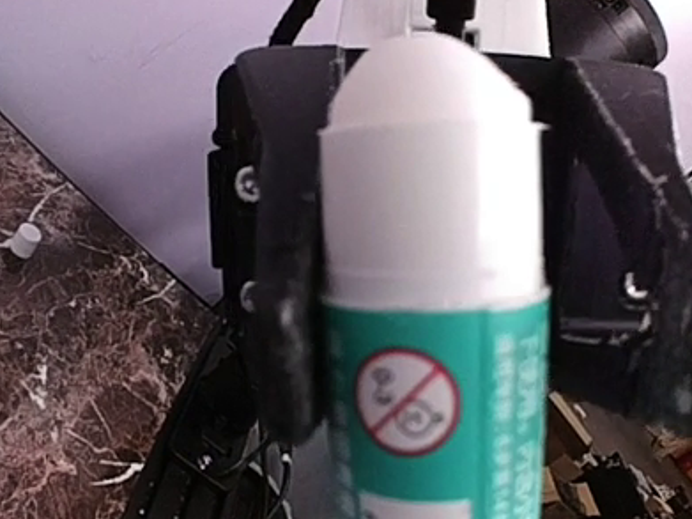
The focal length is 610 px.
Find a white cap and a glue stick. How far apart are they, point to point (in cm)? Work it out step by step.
White cap: pixel (432, 137), depth ≈ 4.9 cm
Glue stick: pixel (436, 293), depth ≈ 5.1 cm
Gap in the image plane ≈ 1.3 cm
Depth gap = 5.1 - 4.9 = 0.2 cm
Straight-line distance = √(gap in the image plane² + depth gap²) = √(1.3² + 0.2²) = 1.3 cm
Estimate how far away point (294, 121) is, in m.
0.080
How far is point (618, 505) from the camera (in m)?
3.384
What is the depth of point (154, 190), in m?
0.671
